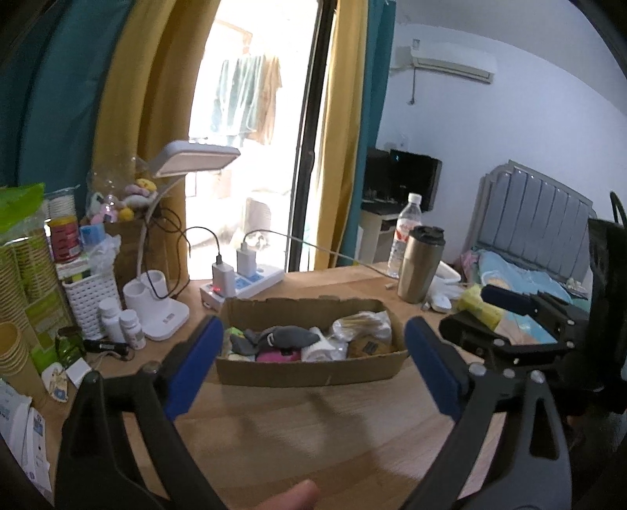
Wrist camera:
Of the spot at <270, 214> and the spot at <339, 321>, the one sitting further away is the spot at <270, 214>.
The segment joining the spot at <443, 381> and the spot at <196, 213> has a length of 2121 mm.
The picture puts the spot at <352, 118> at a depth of 1001 mm.
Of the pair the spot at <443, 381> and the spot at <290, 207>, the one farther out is the spot at <290, 207>.
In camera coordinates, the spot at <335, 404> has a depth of 270 mm.
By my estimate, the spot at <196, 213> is 1878 mm from the camera.
